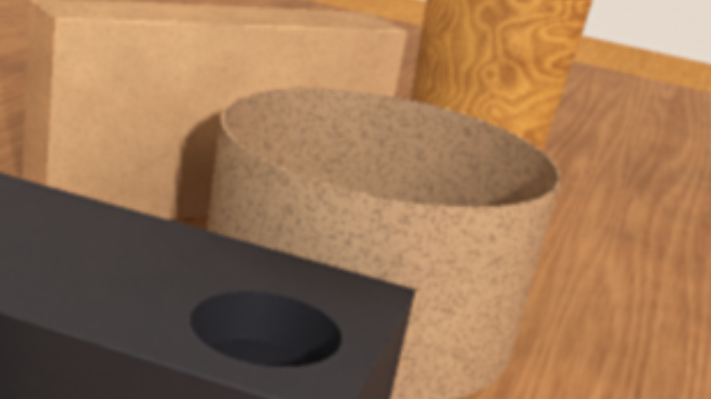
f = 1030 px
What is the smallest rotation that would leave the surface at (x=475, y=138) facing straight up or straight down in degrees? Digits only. 90
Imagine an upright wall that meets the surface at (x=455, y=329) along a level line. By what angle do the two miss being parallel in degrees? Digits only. 0
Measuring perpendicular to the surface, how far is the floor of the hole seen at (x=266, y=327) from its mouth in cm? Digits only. 1.8
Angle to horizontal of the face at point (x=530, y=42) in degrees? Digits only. 87
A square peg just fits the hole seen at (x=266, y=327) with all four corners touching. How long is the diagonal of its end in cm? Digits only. 4.6
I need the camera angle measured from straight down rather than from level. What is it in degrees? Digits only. 70
